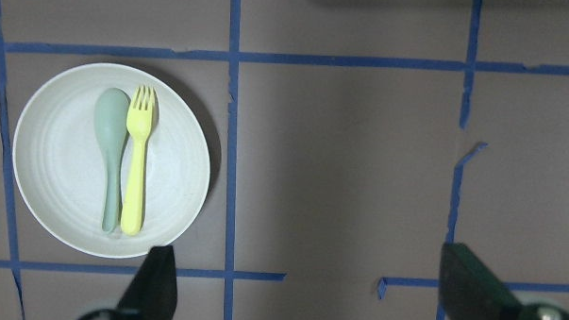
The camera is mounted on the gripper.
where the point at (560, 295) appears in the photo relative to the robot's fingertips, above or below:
below
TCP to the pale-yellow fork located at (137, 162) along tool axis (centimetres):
28.9
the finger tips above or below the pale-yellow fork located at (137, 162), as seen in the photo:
below
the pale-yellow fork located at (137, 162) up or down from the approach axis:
down
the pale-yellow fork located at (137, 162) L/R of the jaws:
left
